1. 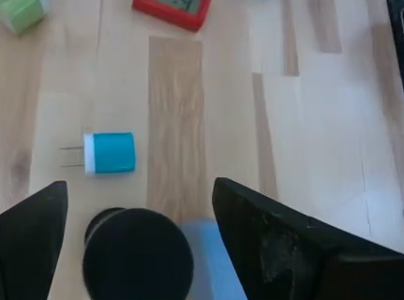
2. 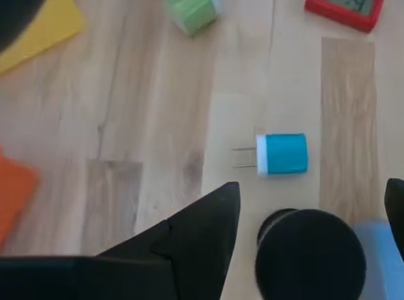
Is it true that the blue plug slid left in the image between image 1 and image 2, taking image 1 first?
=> no
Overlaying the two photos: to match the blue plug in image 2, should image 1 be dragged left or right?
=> right
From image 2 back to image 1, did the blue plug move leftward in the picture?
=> yes
